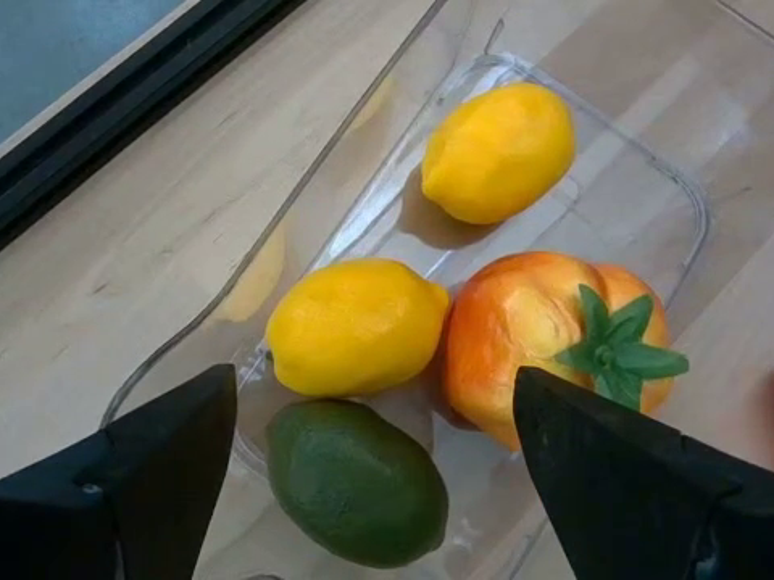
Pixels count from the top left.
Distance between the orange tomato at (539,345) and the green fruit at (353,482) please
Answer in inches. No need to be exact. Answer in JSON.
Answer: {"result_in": 3}
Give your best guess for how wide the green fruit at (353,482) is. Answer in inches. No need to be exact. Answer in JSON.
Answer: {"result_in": 2}
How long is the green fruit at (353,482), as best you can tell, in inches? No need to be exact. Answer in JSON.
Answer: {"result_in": 3}
